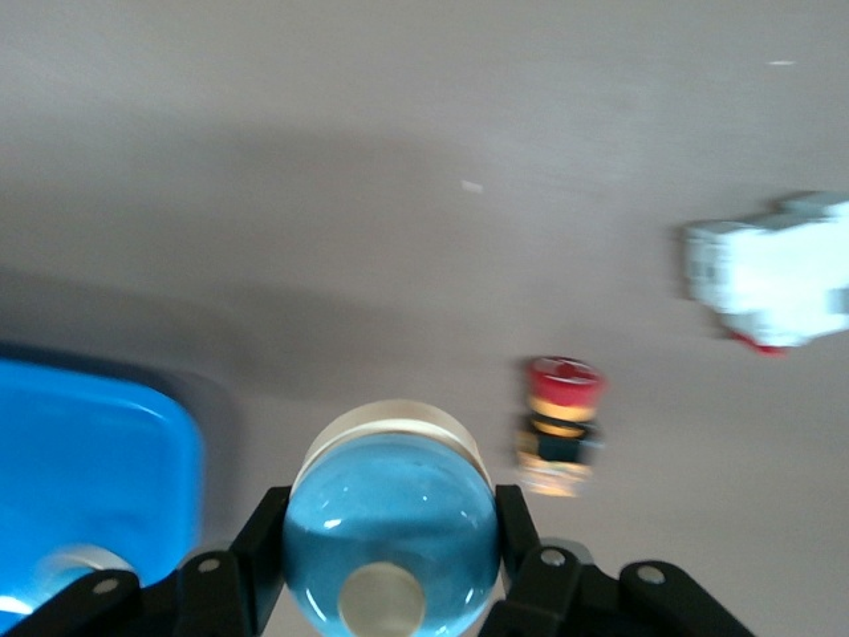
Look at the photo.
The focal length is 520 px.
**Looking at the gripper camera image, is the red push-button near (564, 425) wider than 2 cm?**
yep

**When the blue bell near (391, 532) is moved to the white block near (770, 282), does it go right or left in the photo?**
right

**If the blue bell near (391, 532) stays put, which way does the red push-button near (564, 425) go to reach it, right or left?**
left

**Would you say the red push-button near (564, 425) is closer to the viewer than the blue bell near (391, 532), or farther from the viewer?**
farther

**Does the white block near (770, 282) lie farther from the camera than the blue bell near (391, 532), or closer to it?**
farther

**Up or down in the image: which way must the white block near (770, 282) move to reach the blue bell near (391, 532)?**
down

